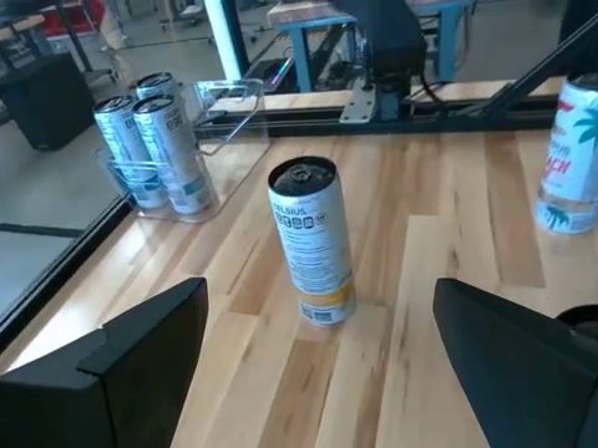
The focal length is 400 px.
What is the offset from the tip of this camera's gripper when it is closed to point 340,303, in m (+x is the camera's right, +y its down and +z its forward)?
(0.030, 0.052, 0.257)

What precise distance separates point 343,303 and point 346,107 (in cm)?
42.2

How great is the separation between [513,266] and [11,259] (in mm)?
2448

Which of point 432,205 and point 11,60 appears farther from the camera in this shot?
point 11,60

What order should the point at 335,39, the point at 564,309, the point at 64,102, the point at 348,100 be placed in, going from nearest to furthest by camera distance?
the point at 564,309, the point at 348,100, the point at 335,39, the point at 64,102

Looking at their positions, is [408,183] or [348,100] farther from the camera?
[348,100]

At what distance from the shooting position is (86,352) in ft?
0.206

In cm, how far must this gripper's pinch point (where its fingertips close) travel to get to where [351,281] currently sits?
26.6

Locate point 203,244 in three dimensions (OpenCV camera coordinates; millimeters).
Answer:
(-122, 26, 515)

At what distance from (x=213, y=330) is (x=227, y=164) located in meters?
0.334

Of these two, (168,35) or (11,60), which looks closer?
(11,60)

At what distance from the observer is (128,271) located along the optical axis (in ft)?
1.639

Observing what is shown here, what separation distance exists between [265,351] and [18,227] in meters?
2.586

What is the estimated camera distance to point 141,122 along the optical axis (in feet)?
1.577

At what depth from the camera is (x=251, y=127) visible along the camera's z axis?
676mm

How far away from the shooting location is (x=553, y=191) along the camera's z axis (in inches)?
15.60

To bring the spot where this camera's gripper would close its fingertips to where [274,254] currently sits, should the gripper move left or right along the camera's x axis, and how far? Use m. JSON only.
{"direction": "left", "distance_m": 0.037}

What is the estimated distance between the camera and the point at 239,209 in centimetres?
56.0

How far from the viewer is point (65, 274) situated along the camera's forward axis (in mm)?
508

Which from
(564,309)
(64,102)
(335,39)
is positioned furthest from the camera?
(64,102)

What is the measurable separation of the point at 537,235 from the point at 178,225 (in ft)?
1.436

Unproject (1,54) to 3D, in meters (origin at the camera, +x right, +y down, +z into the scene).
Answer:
(-2.342, -1.341, 3.107)

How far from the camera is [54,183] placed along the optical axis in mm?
2721

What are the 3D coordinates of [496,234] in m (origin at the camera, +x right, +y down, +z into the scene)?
(0.212, 0.011, 0.437)

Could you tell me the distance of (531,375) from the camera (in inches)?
2.85

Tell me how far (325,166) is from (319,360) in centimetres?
17.2

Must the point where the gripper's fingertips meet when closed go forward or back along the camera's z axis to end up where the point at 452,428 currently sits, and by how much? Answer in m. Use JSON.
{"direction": "forward", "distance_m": 0.185}
